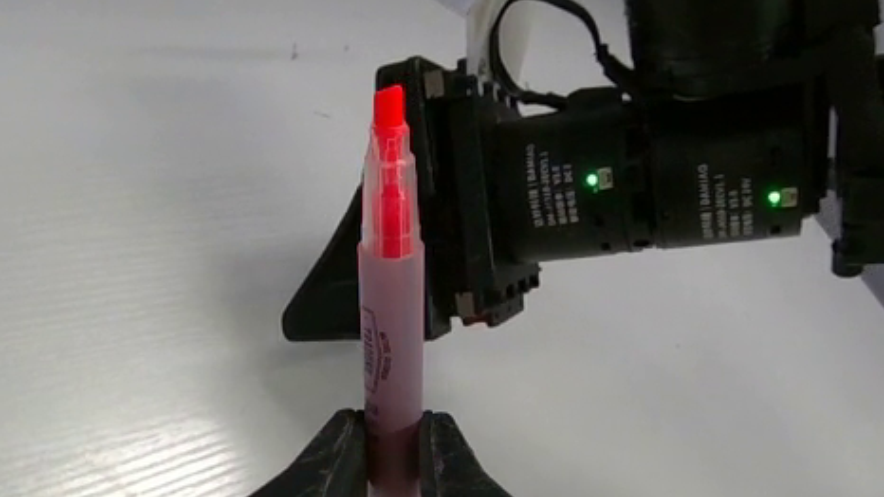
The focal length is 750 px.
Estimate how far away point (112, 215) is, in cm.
34.6
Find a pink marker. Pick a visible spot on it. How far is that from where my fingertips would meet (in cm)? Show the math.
Where the fingertips would meet: pixel (393, 425), depth ~ 14.9 cm
Pink marker: pixel (389, 249), depth ~ 12.1 cm
Ahead = object depth - fingertip depth = 12.1 - 14.9 = -2.8 cm
Right of the fingertips ~ 0.0 cm
Down from the fingertips ~ -3.2 cm
Straight-line distance = sqrt(ahead**2 + right**2 + down**2) = sqrt((-2.8)**2 + 0.0**2 + (-3.2)**2) = 4.3 cm
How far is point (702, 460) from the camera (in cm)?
43.8
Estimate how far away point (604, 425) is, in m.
0.416
